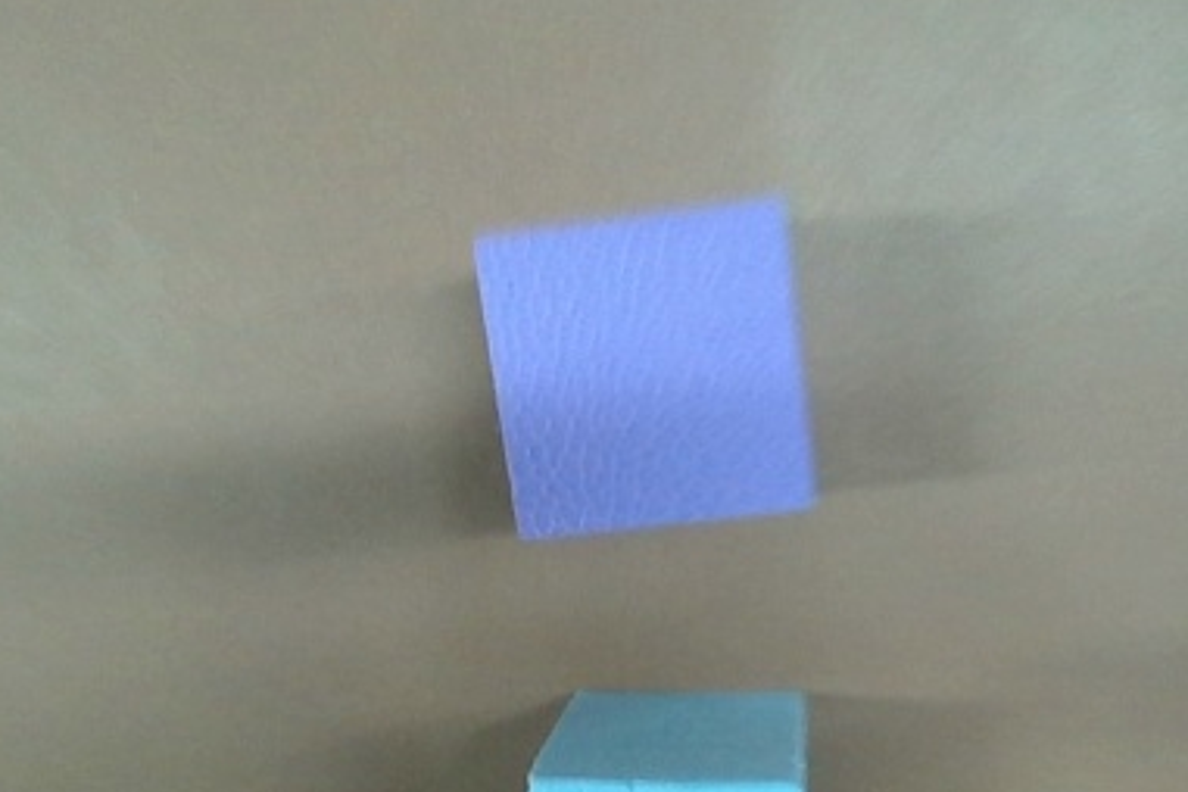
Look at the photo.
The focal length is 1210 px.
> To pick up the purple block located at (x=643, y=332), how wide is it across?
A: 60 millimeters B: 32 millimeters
A
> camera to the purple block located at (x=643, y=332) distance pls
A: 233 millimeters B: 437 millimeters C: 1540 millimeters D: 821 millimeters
A
